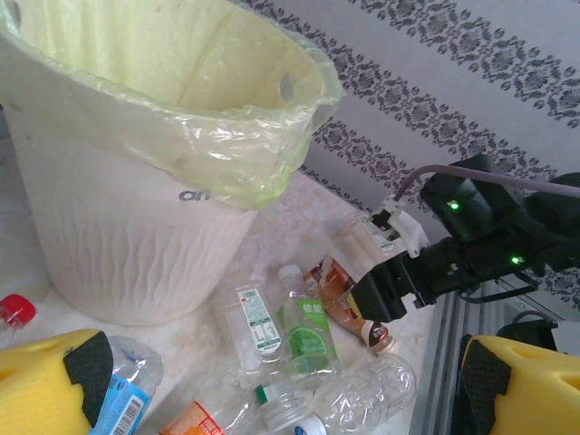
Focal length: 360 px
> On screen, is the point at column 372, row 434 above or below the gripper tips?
Below.
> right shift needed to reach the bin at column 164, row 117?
No.
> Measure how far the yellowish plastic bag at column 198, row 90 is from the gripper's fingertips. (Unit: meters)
0.42
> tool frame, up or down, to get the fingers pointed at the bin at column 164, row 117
up
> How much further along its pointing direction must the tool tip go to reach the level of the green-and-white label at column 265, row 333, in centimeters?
23
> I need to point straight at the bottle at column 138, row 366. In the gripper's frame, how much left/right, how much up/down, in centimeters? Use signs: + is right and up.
-14, -19
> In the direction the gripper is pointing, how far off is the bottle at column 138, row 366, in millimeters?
164
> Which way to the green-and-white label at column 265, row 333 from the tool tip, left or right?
left
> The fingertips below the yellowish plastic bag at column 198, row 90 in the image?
Yes.
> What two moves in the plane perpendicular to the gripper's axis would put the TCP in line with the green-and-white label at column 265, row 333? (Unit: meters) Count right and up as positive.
-0.02, -0.22
